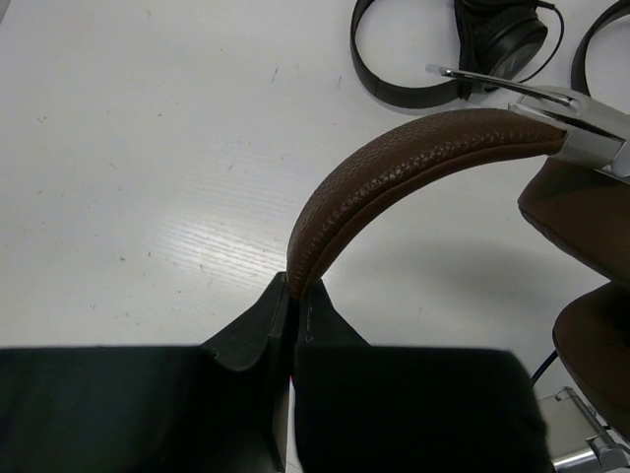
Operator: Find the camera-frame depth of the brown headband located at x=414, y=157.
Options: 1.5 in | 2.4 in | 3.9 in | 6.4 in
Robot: 3.9 in
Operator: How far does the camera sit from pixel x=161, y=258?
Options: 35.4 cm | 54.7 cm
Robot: 35.4 cm
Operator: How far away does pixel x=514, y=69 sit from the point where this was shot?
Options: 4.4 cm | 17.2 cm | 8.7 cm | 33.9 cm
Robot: 33.9 cm
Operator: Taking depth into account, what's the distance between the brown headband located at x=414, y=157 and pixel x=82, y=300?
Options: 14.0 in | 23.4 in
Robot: 14.0 in
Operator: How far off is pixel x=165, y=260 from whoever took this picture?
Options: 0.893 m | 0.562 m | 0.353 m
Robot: 0.353 m
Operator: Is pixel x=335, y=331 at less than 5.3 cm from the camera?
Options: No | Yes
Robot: No
